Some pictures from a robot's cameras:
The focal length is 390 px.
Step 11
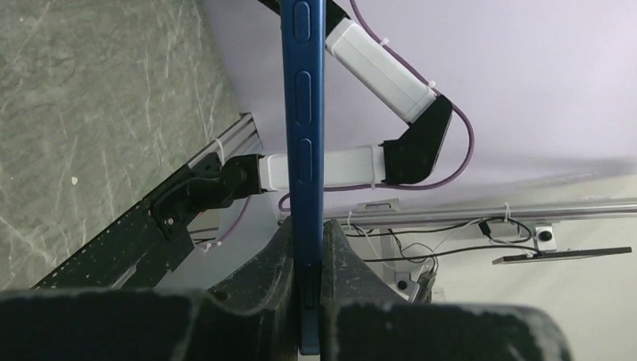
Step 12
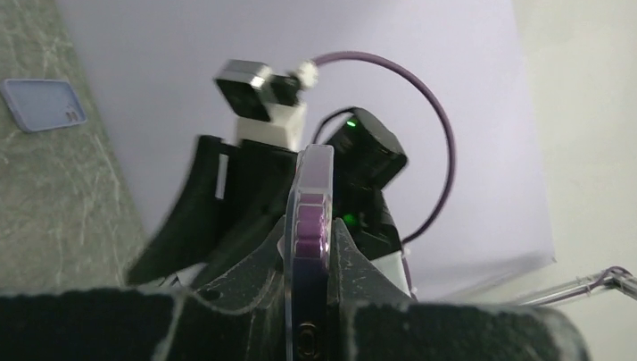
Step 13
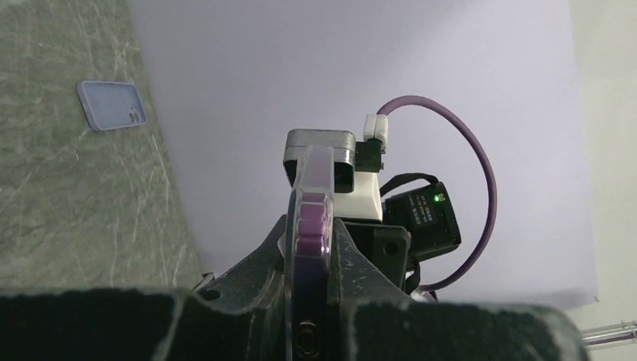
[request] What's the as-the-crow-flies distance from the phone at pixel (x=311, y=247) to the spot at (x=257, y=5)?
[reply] 79.3 cm.
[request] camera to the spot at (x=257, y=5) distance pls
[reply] 78.1 cm.
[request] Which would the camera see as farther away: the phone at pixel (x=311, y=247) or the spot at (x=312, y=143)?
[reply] The spot at (x=312, y=143).
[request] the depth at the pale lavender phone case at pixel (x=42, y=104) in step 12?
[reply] 59.8 cm.
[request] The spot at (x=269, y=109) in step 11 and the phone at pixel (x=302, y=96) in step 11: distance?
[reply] 81.9 cm.
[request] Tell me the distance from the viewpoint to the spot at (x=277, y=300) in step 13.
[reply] 8.0 cm.
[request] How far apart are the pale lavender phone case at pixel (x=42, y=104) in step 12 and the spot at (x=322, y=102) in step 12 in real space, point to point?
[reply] 47.9 cm.
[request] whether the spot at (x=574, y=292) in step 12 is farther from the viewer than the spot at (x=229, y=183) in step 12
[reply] Yes.
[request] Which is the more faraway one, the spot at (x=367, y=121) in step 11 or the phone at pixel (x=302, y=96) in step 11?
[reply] The spot at (x=367, y=121) in step 11.
